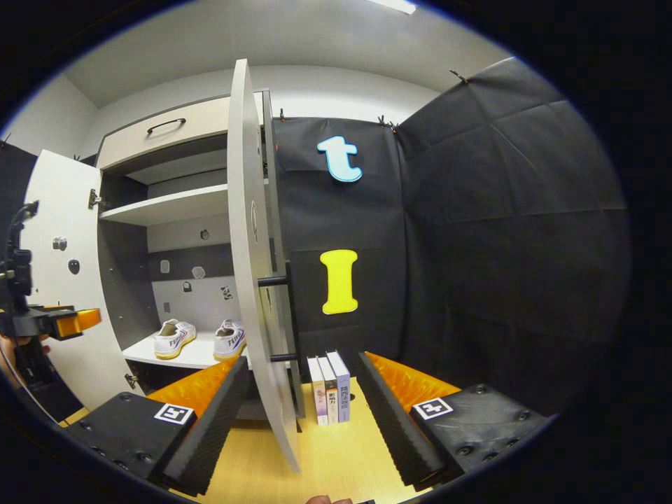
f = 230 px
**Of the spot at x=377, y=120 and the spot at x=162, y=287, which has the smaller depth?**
The nearer one is the spot at x=162, y=287.

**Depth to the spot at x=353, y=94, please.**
About 1.09 meters.

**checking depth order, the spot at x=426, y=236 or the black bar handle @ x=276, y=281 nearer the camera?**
Closer: the black bar handle @ x=276, y=281

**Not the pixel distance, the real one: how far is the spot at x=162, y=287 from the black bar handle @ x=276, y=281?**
Roughly 0.70 meters in a straight line.

